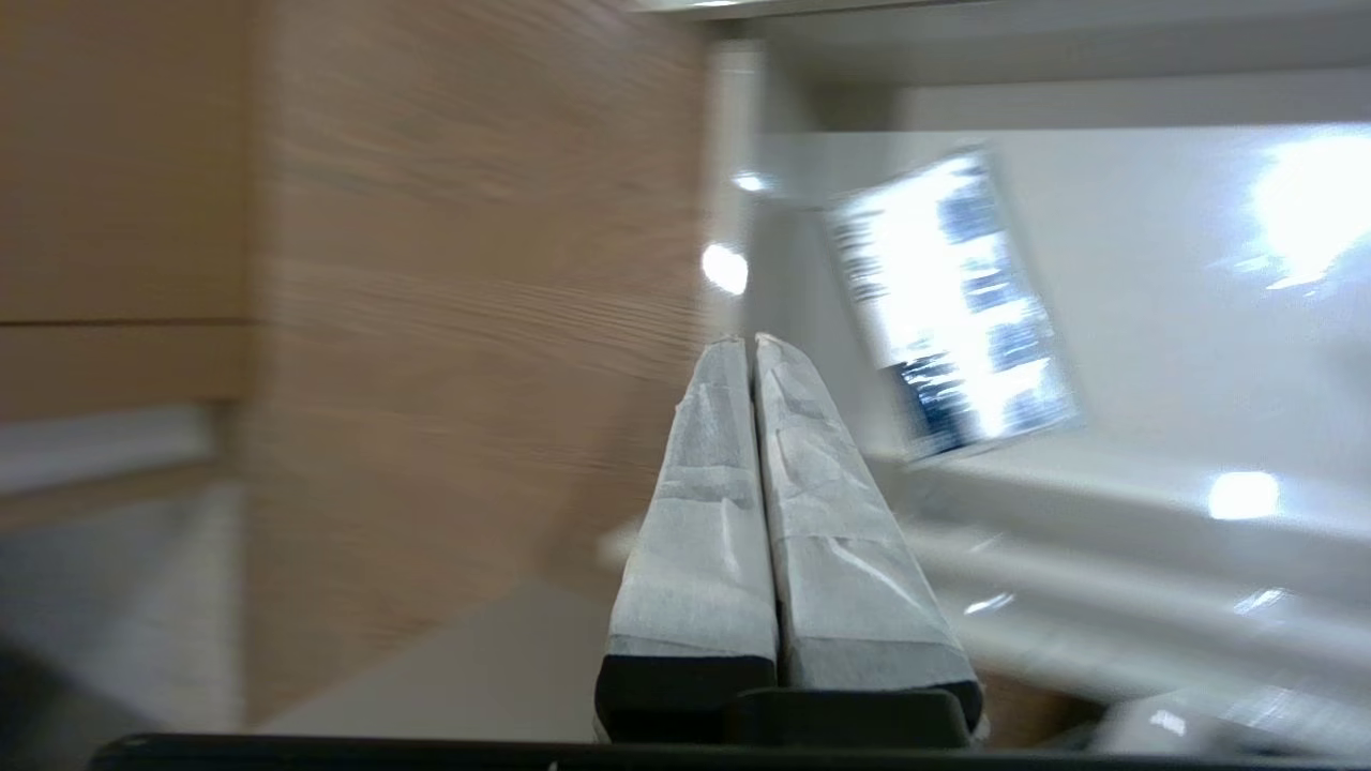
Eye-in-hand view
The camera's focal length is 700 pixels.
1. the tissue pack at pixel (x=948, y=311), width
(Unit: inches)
approx. 4.3 inches
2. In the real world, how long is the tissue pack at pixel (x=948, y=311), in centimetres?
approx. 18.5 centimetres
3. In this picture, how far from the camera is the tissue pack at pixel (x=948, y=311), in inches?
approx. 17.9 inches
